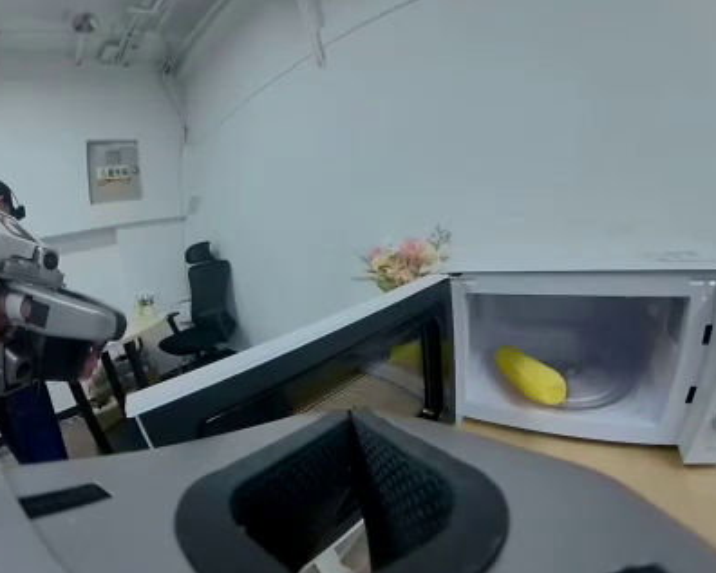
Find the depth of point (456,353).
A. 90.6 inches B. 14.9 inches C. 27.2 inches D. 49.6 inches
B.

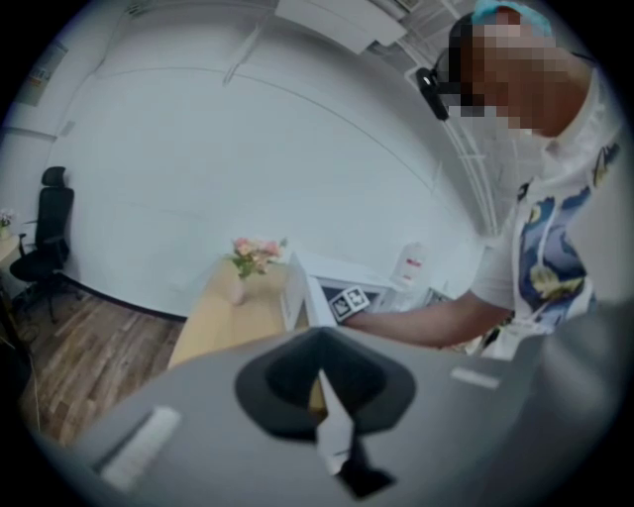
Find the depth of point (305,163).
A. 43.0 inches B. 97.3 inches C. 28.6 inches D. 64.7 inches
A.

